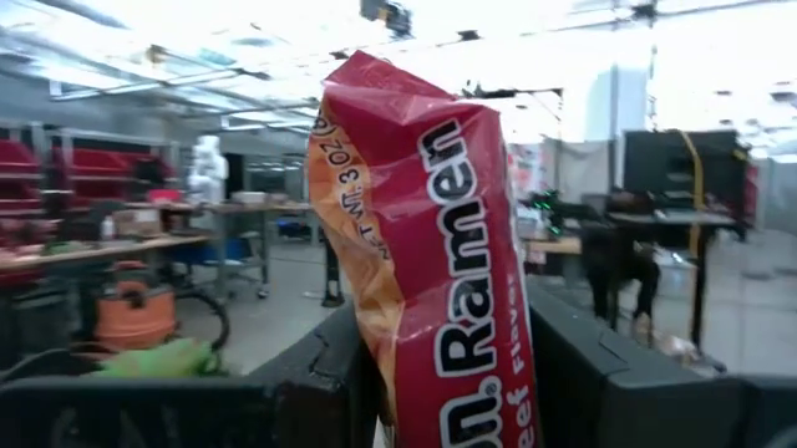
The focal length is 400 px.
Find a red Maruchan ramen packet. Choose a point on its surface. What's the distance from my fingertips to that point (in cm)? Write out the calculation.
Where the fingertips would meet: at (440, 294), depth ≈ 10.9 cm
Red Maruchan ramen packet: at (411, 199), depth ≈ 7.3 cm
Ahead = object depth - fingertip depth = 7.3 - 10.9 = -3.6 cm
Right of the fingertips ≈ -0.9 cm
Down from the fingertips ≈ -2.3 cm
Total distance = √(ahead² + right² + down²) = √((-3.6)² + (-0.9)² + (-2.3)²) = 4.4 cm
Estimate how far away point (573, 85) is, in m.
3.786
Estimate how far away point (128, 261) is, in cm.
286.9
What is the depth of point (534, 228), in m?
2.496
